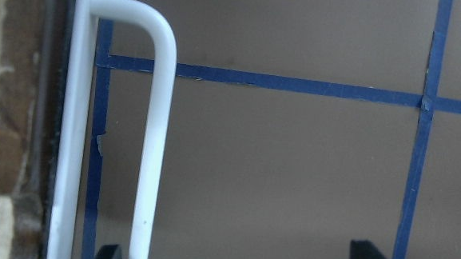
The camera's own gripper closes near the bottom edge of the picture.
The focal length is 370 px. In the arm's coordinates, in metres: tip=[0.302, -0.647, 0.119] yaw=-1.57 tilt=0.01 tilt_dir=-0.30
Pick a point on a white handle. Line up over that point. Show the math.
White handle: at (94, 4)
Going straight down, the gripper lands at: (222, 180)
Offset right in the image: about -0.048 m
Offset up in the image: about 0.100 m
Image right, in the arm's axes = (cos(yaw), sin(yaw)) = (cos(-1.57), sin(-1.57)) = (0.001, -1.000)
Image up, in the arm's axes = (-sin(yaw), cos(yaw)) = (1.000, 0.001)
Move = offset right * image right + offset up * image up = -0.048 * (0.001, -1.000) + 0.100 * (1.000, 0.001) = (0.100, 0.048) m
Goal = tip + move = (0.302, -0.647) + (0.100, 0.048) = (0.402, -0.599) m
Length of the move = sqrt(0.100^2 + 0.048^2) = 0.111 m
Lined up before moving (within 0.02 m)? 0.111 >= 0.02, so no
